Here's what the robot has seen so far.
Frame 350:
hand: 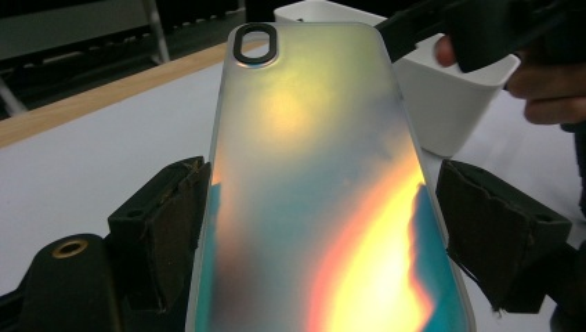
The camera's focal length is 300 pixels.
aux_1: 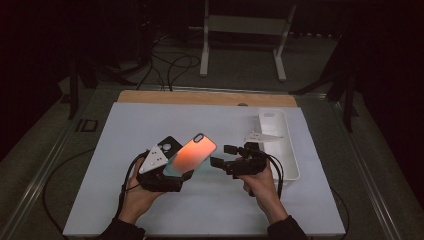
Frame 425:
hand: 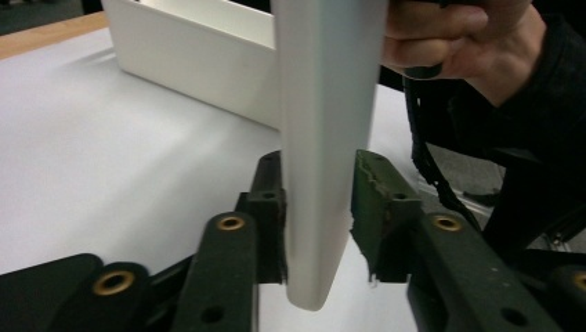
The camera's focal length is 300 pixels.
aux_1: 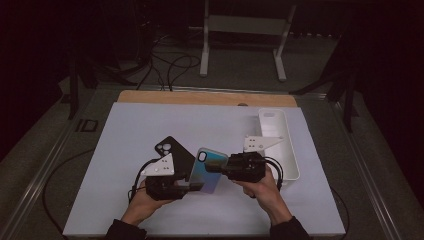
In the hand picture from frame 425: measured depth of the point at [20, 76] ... 33 centimetres
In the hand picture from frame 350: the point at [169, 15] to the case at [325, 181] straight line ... 245 centimetres
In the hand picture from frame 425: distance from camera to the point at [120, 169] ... 26 centimetres
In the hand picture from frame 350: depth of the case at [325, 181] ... 9 centimetres
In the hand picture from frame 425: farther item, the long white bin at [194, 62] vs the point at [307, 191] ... The long white bin at [194, 62]
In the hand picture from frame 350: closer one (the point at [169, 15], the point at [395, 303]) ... The point at [395, 303]
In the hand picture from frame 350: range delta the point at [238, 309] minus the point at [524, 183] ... -24 centimetres
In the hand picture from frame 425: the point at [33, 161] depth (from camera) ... 25 centimetres
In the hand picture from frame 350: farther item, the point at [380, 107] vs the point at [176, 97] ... The point at [176, 97]
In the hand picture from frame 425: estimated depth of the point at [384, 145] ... 38 centimetres
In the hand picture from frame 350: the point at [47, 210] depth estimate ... 26 centimetres
